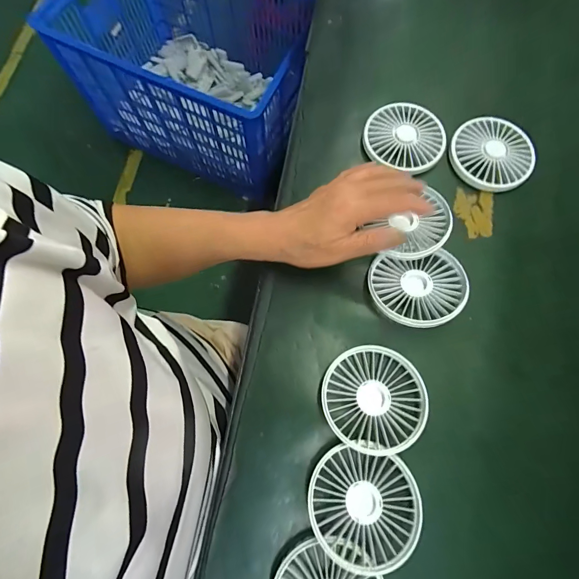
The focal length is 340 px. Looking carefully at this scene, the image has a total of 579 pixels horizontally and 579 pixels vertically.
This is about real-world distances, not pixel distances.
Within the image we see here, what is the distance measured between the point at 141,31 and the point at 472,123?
4.048 feet

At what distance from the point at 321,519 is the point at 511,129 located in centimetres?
43.2

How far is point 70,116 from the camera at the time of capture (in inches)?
48.70

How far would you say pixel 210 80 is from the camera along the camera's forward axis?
121.3cm

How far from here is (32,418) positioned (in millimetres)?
153

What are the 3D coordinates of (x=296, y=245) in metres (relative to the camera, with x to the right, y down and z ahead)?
(0.006, -0.038, 0.292)

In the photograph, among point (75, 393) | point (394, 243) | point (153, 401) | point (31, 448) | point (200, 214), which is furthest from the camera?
point (200, 214)

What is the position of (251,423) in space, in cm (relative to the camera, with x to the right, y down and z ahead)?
(-3.4, 11.9, 30.1)

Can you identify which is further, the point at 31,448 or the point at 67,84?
the point at 67,84

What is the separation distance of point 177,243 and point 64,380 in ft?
0.579

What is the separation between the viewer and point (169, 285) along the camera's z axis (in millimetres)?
1061

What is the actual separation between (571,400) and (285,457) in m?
0.267

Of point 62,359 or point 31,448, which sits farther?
point 62,359

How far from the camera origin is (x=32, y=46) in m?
1.213

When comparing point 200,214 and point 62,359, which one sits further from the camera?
point 200,214

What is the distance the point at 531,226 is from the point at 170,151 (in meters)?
1.095

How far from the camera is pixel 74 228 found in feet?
0.740

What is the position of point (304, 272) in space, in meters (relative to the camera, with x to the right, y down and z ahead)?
(0.015, -0.018, 0.350)

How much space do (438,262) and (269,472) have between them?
248mm

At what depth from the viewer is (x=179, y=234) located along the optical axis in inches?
12.57

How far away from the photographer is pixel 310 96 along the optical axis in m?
0.411

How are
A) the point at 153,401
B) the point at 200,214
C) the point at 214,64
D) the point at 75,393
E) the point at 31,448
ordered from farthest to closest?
the point at 214,64 → the point at 200,214 → the point at 153,401 → the point at 75,393 → the point at 31,448

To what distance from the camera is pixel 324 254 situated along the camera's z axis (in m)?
0.292
